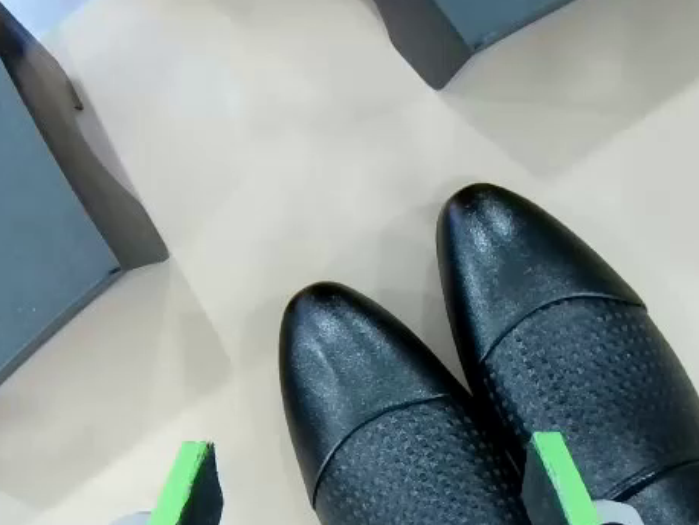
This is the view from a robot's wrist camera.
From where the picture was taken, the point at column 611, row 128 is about 0.255 m away.
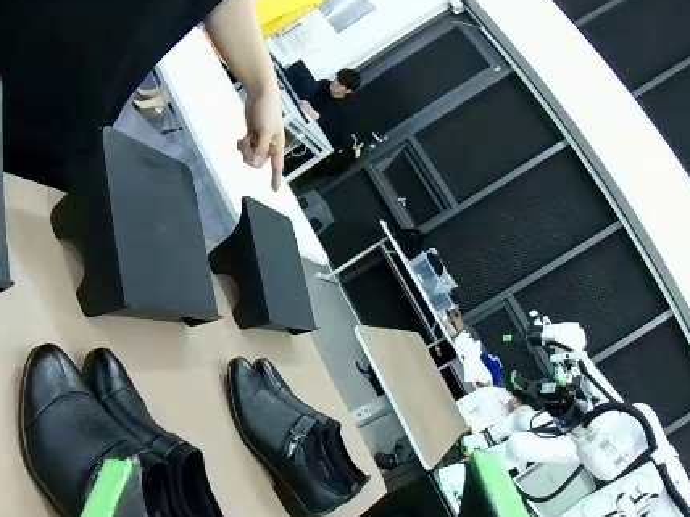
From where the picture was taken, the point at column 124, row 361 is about 0.669 m away.
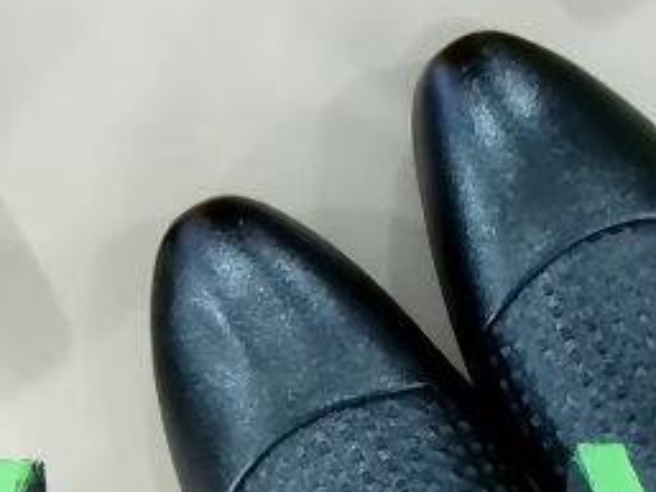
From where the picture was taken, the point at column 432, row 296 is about 0.253 m away.
